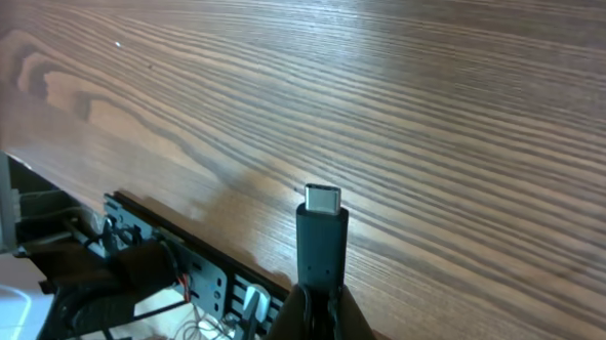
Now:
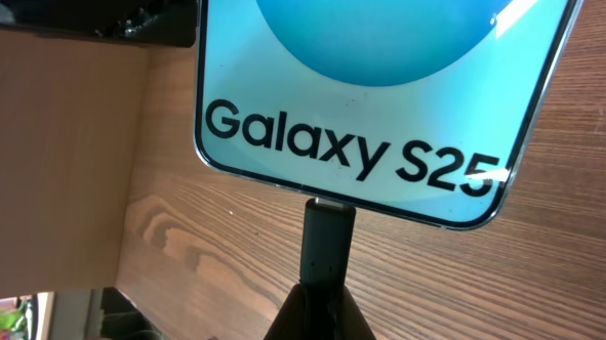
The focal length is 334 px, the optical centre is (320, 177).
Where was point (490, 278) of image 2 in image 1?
[400, 90]
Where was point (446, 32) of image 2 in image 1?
out of view
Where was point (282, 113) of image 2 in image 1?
out of view
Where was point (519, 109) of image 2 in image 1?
out of view
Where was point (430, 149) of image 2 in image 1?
out of view
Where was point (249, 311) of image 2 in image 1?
[154, 157]
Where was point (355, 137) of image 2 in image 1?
out of view
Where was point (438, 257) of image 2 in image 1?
[349, 73]
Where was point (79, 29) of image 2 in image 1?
moved
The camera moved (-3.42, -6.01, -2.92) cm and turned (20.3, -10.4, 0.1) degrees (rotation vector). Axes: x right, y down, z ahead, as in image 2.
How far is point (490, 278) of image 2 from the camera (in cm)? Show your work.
Same point in image 1: (400, 90)
Lens distortion: small
Without the rotation = (400, 90) rotated by (-20.3, 10.4, -0.1) degrees = (465, 209)
Shift in y = 209 - 278 = -69 px
Pixels from centre = 209 - 177 = 32 px
Depth = (focal length * move down - pixels from centre * move ahead) / shift = (334 * (-6.01) - 32 * (-2.92)) / (-69) = (-2007.34 - (-93.44)) / (-69) = -1913.9 / (-69) = 27.7 cm
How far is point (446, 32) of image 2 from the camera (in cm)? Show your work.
Same point in image 1: out of view, so can't triangulate
Depth ~ 5.8 cm
